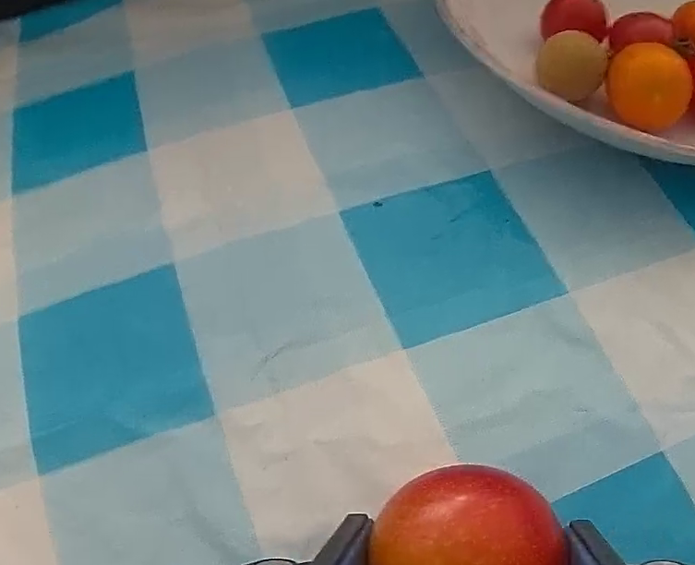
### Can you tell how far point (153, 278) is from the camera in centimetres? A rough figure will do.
about 21 cm

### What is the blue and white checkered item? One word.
tablecloth

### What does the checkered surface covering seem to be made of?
fabric or vinyl

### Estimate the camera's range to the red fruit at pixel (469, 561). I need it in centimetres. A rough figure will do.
about 12 cm

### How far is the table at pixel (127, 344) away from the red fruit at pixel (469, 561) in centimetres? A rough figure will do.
about 12 cm

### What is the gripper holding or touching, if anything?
a round red-orange fruit

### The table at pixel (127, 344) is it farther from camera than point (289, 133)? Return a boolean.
false

